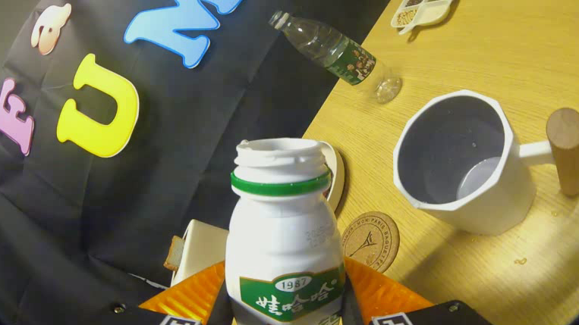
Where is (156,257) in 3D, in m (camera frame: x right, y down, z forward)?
(-0.474, 0.388, 0.738)

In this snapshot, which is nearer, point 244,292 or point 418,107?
point 244,292

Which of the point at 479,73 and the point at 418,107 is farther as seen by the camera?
the point at 418,107

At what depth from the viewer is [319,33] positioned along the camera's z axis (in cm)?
28.3

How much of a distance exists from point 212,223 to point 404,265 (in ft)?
2.12

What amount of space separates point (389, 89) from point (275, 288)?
0.34m

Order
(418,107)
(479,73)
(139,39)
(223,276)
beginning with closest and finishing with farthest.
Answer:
(223,276), (479,73), (418,107), (139,39)

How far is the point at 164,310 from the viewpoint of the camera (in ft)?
0.25

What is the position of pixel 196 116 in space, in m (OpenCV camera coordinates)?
(-0.254, -0.144, 0.635)

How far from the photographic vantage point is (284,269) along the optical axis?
9.0 centimetres

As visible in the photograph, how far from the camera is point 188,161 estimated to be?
66.7 centimetres

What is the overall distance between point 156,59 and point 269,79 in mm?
334

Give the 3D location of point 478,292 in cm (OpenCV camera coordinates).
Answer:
(14.2, 11.3, 12.0)

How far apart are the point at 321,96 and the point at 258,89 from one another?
6.95 inches

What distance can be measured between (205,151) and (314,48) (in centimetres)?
47.9

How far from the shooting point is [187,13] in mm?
540

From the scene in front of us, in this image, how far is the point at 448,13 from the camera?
29.2cm

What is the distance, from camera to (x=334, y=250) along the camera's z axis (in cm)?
10.2

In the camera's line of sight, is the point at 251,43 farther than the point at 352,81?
Yes

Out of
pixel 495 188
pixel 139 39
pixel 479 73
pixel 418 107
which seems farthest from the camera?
pixel 139 39

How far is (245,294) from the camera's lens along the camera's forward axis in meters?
0.10

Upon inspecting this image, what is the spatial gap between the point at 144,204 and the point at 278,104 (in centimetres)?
53.9

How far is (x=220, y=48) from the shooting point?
0.59 metres
